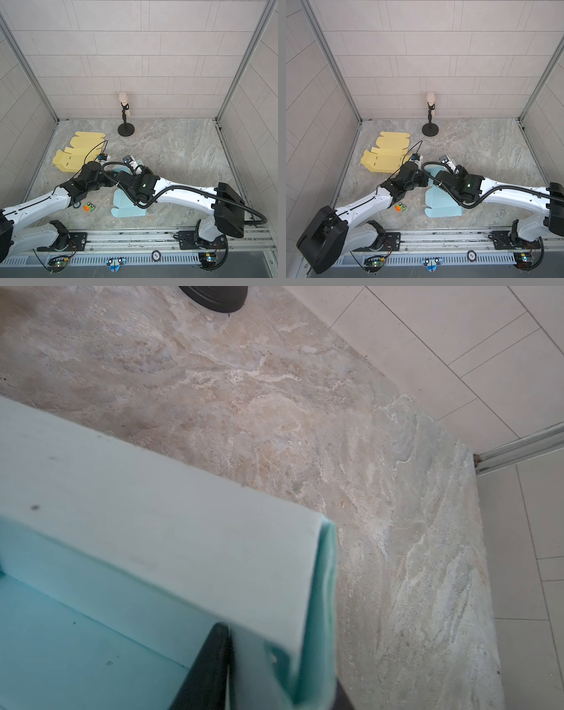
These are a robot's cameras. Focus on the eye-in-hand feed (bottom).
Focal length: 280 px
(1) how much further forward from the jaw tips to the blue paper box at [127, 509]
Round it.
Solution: 1 cm
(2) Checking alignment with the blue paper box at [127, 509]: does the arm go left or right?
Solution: left
